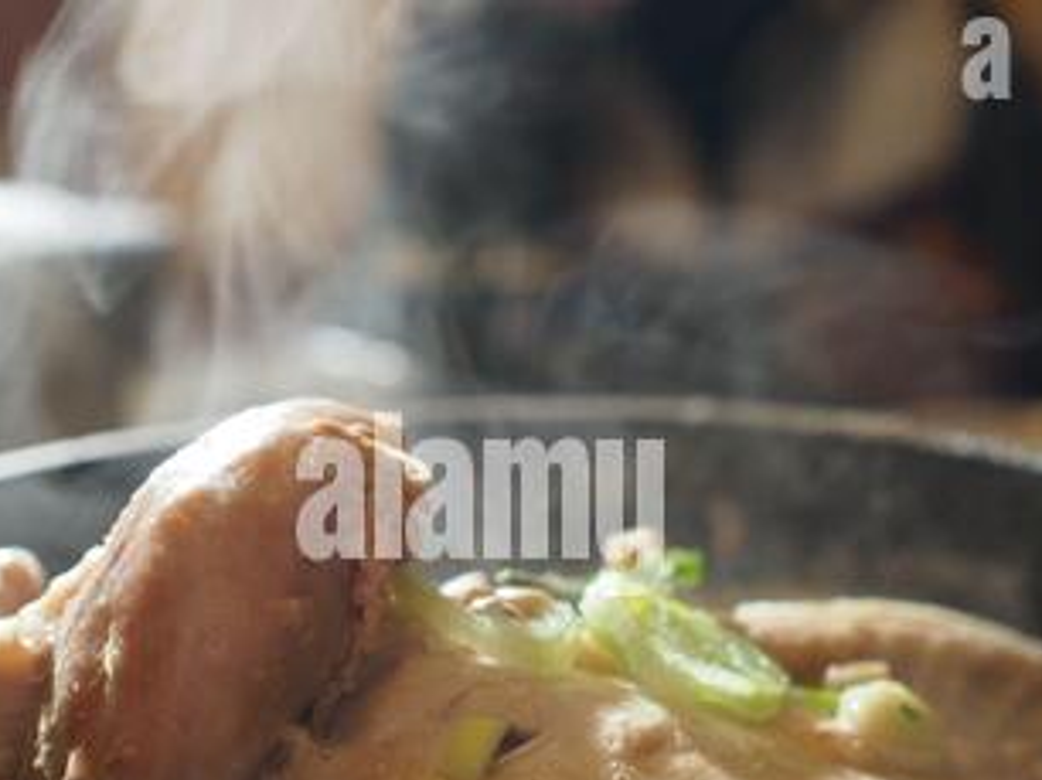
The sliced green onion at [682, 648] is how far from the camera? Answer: About 27cm
